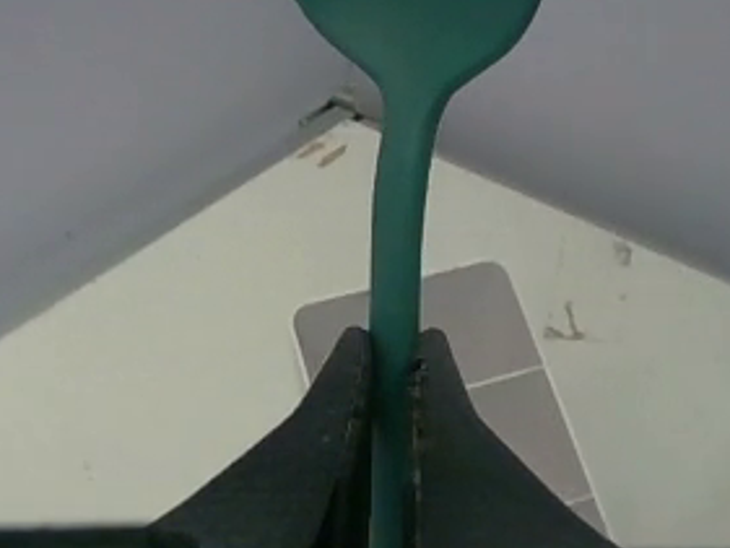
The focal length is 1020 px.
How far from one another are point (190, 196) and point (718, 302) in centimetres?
36.0

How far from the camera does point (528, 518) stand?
0.083m

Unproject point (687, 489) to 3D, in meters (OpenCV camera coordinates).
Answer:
(0.160, 0.107, 0.495)

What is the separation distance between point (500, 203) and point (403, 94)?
0.546 metres

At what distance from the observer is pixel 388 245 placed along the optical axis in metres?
0.145

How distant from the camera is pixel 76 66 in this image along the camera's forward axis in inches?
24.27

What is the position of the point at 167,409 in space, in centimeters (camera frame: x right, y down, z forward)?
(-10.5, 7.2, 55.9)

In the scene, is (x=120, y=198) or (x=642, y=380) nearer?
(x=642, y=380)

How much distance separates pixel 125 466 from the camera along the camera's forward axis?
530 mm

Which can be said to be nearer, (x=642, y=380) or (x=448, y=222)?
(x=642, y=380)

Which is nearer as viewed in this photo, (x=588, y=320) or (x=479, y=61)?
(x=479, y=61)

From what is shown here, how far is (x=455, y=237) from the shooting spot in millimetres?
657

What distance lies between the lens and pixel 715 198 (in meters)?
0.645

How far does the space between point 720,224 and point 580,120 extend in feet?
0.389

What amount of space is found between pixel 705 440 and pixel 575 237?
0.177 metres

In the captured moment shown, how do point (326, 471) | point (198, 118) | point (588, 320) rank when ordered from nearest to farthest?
point (326, 471) → point (588, 320) → point (198, 118)

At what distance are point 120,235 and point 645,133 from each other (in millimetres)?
353

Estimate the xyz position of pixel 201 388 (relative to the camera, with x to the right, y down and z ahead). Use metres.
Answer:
(-0.089, 0.062, 0.570)

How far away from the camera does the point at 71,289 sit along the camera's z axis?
0.641 m

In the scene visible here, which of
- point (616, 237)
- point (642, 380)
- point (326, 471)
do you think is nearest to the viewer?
point (326, 471)

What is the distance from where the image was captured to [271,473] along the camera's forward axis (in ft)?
0.314

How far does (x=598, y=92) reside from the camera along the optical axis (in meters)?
0.666

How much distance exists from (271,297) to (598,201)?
24.6cm
